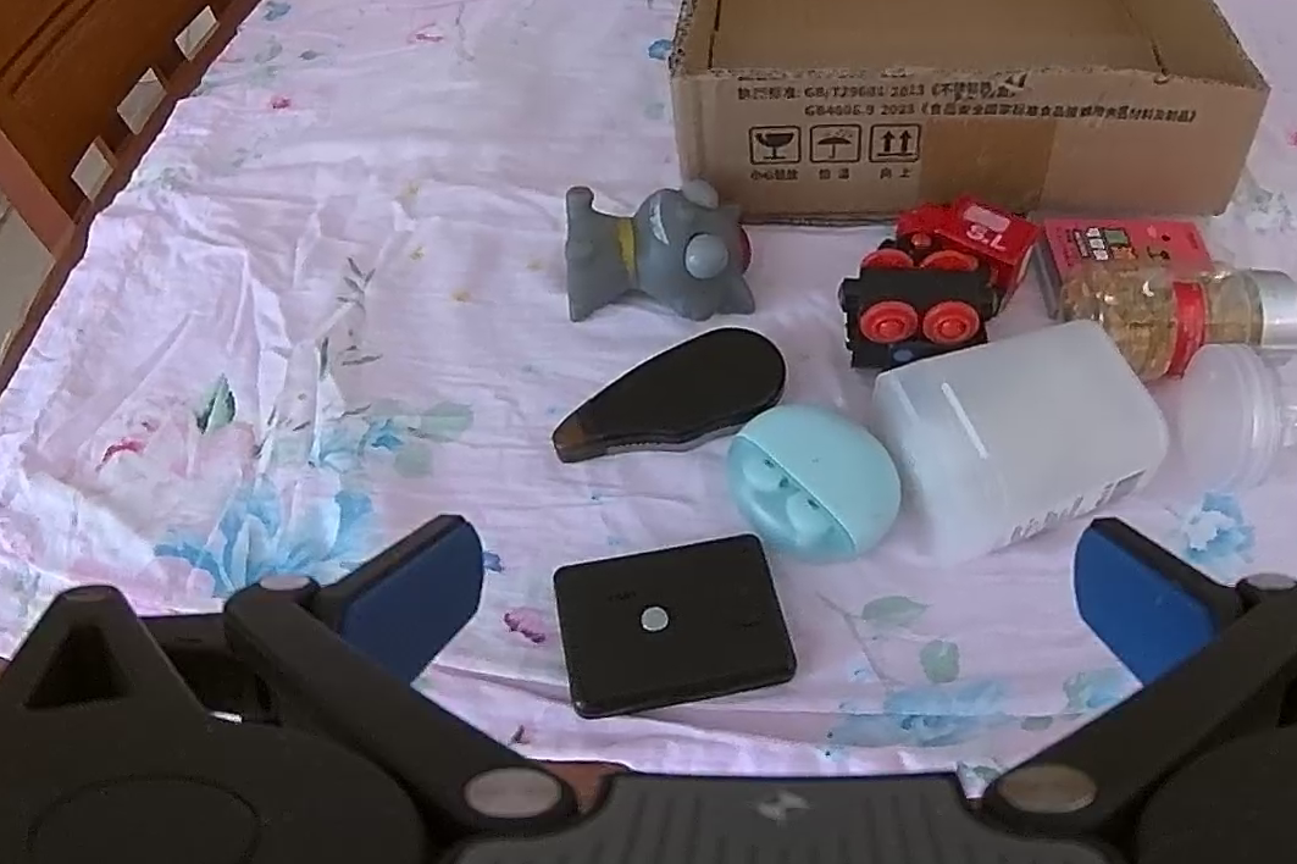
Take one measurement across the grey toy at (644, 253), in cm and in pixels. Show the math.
Actual span ≈ 7.0 cm
Opposite edges: (566, 257), (749, 248)
Span in the image = √((749 - 566)² + (257 - 248)²) = 183 px
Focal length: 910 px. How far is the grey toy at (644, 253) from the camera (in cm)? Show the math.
Distance = focal length · actual span / span in the image = 910 · 7.0 / 183 = 34.8 cm
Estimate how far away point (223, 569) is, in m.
0.27
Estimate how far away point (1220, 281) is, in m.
0.32
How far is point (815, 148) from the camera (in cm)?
36.0
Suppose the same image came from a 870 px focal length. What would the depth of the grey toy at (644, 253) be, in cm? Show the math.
Distance = focal length · actual span / span in the image = 870 · 7.0 / 183 = 33.3 cm
